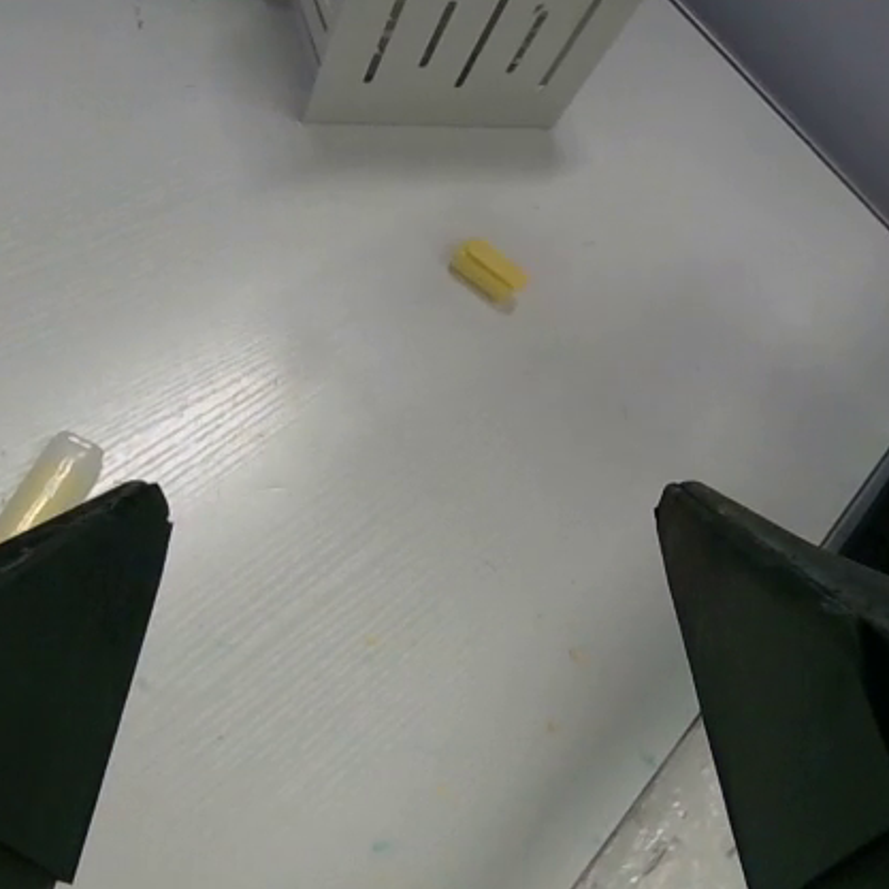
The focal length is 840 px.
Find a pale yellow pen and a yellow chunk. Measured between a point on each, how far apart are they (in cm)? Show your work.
Pale yellow pen: pixel (43, 487), depth ≈ 34.9 cm
Yellow chunk: pixel (491, 267), depth ≈ 49.4 cm
Gap in the image plane ≈ 22.8 cm
Depth gap = 49.4 - 34.9 = 14.5 cm
Total distance = sqrt(gap in the image plane^2 + depth gap^2) = sqrt(22.8^2 + 14.5^2) = 27.0 cm
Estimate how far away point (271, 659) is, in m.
0.361
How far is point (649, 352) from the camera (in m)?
0.531
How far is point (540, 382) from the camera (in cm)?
48.6
